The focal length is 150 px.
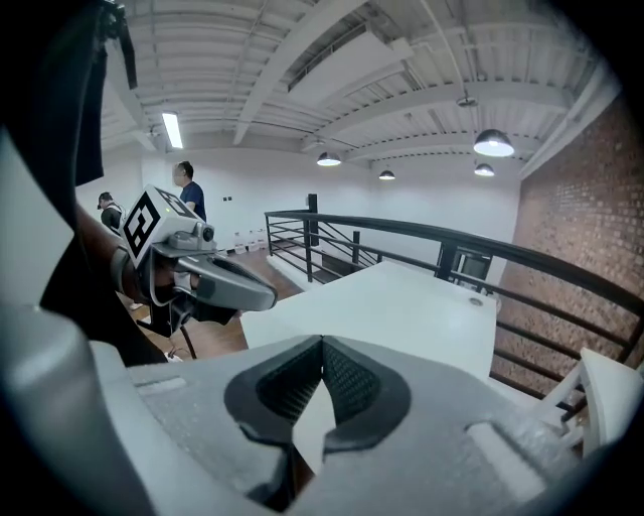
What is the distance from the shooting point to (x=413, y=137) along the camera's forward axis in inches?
117.83

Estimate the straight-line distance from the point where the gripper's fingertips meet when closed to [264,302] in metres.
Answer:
0.057

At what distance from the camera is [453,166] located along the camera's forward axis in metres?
3.416

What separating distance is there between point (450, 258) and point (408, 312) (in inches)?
20.55

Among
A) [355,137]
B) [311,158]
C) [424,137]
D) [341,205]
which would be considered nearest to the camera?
[424,137]

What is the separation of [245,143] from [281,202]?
1781mm

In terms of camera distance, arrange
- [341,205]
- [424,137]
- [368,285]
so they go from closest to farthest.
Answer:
[368,285] → [424,137] → [341,205]

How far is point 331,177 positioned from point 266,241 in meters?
2.927

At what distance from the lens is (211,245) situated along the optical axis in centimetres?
19.4

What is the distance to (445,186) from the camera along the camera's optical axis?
3.795m

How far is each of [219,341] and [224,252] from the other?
275.4 cm

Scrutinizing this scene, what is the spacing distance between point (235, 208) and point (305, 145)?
2.547m

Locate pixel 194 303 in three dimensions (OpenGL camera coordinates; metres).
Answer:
(-0.145, -0.049, -0.139)

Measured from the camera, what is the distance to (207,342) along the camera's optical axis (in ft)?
3.716

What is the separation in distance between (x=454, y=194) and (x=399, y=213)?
6.492 ft

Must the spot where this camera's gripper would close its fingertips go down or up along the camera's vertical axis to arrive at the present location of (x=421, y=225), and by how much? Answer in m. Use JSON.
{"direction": "up", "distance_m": 0.245}

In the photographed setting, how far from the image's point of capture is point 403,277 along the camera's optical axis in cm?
62.5

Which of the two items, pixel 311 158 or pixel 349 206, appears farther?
pixel 349 206

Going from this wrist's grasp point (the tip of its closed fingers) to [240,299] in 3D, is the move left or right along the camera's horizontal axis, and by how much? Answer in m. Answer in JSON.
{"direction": "left", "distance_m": 0.068}

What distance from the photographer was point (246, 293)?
0.416ft

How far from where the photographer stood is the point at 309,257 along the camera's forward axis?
1.834 metres

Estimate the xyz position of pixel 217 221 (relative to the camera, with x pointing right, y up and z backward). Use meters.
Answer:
(-2.500, 0.923, -3.132)

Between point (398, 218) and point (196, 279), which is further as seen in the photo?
point (398, 218)

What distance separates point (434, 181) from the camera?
400.5 centimetres

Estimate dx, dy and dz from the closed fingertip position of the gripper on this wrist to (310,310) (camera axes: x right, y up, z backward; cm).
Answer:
(-3.2, -9.8, -33.3)

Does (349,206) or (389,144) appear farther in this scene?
(349,206)

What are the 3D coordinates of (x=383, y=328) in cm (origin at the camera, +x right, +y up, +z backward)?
(15.7, -17.7, -36.5)
